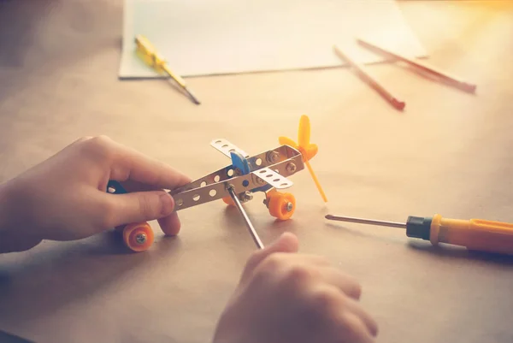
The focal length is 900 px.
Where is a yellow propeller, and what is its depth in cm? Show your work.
Pixel: (305, 149)
Edge pixels: (301, 115), (325, 202)
Apparent size = sqrt((325 - 301)**2 + (202 - 115)**2) = 90 px
Physical size ~ 5.1 cm
Depth = focal length * physical size / apparent size = 900 * 5.1 / 90 = 51.0 cm
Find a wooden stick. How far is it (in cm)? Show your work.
Pixel: (421, 67)
Edge pixels: (356, 39), (474, 90)
Apparent size = sqrt((474 - 356)**2 + (90 - 39)**2) = 129 px
Physical size ~ 9.2 cm
Depth = focal length * physical size / apparent size = 900 * 9.2 / 129 = 64.2 cm
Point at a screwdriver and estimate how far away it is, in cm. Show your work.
Pixel: (159, 62)
Edge pixels: (135, 36), (199, 103)
Apparent size = sqrt((199 - 135)**2 + (103 - 36)**2) = 93 px
Physical size ~ 7.1 cm
Depth = focal length * physical size / apparent size = 900 * 7.1 / 93 = 68.7 cm
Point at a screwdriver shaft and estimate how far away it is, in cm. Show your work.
Pixel: (365, 221)
Edge pixels: (325, 216), (405, 226)
Apparent size = sqrt((405 - 325)**2 + (226 - 216)**2) = 81 px
Physical size ~ 4.4 cm
Depth = focal length * physical size / apparent size = 900 * 4.4 / 81 = 48.9 cm
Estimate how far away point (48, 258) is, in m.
0.48
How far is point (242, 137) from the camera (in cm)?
58.9
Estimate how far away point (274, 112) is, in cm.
62.0
